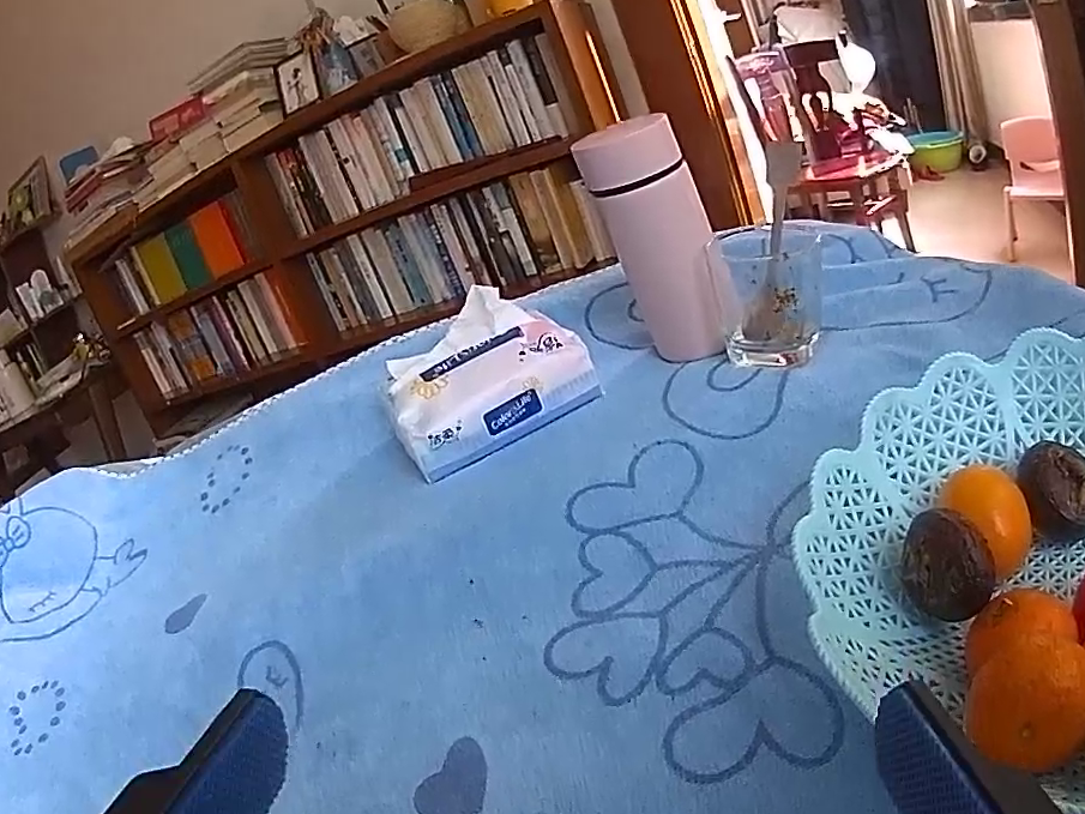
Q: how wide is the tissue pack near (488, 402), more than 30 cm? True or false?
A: False
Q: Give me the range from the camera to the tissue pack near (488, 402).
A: The tissue pack near (488, 402) sits about 44 cm away.
